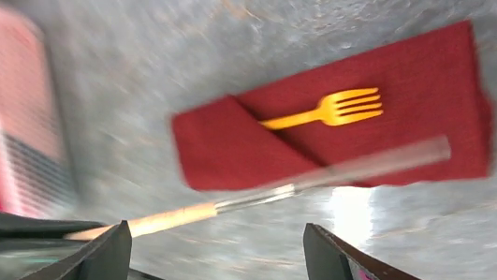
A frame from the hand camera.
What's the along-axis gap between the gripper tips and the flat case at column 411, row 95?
roughly 106 mm
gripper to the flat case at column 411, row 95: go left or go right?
right
